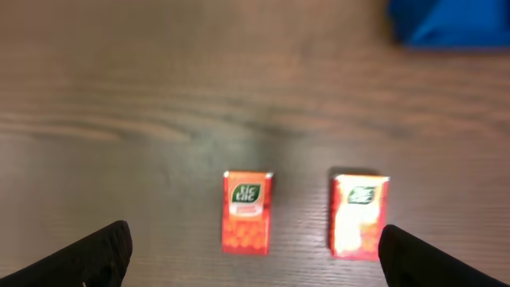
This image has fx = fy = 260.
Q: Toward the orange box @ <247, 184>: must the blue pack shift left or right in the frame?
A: left
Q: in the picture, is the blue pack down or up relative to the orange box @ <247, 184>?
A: up
